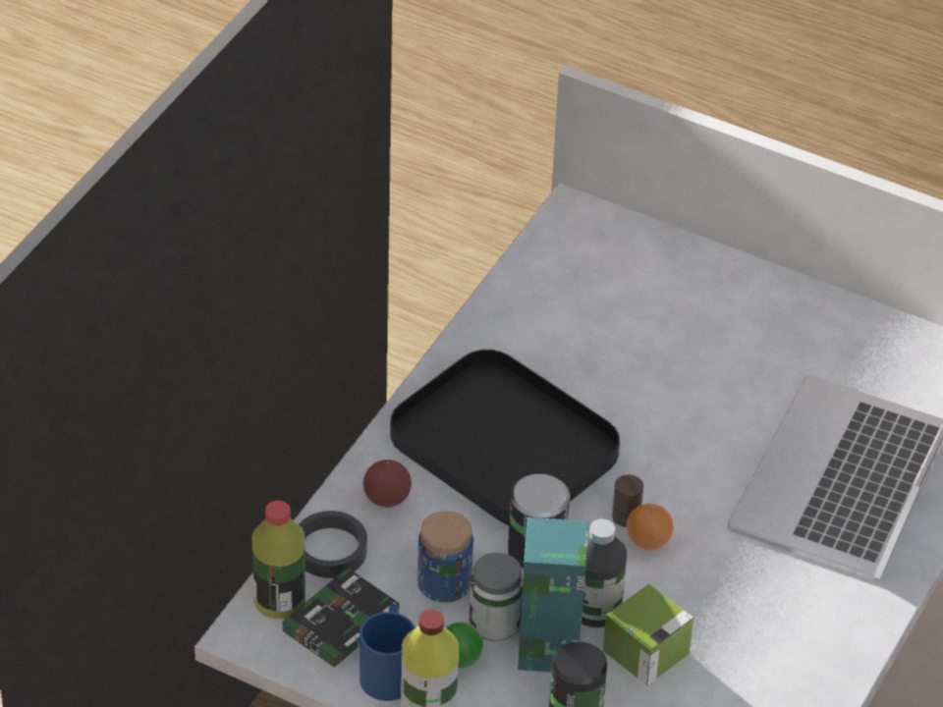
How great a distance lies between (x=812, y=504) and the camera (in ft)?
13.43

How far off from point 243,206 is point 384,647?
71.6 cm

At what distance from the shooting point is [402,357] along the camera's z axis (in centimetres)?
556.9

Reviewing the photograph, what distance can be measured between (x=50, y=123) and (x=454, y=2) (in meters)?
0.86

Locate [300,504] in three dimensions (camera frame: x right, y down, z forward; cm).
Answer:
(-26.4, 23.3, 488.7)

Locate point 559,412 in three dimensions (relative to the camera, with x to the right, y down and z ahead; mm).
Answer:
(117, 79, 4210)

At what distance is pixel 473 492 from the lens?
4.08 meters

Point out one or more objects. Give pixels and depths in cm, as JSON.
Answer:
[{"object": "tray", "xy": [501, 431], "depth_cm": 418.2}, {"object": "box", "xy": [647, 634], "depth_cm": 385.4}]

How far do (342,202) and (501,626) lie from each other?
0.92m

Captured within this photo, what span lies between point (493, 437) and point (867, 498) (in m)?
0.50

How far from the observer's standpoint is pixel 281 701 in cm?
501.5

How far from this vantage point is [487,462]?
4.14 meters

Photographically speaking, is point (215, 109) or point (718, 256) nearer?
point (215, 109)

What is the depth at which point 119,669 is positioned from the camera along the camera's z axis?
14.679 ft

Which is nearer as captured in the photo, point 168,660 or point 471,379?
point 471,379

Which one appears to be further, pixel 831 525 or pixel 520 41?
pixel 520 41

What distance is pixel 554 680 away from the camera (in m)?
3.76

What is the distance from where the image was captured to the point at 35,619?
13.644 ft
